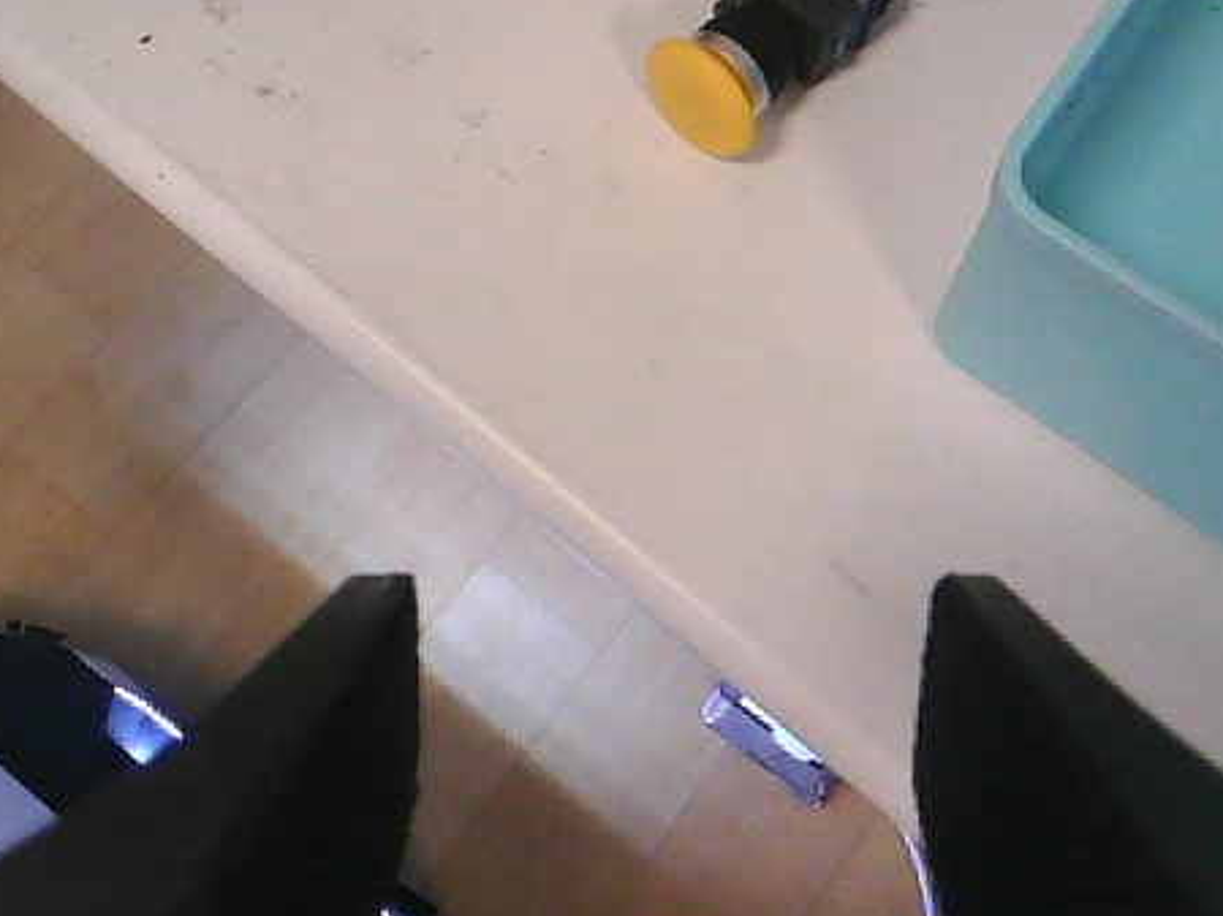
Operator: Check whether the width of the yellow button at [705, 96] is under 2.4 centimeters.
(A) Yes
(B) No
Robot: (B) No
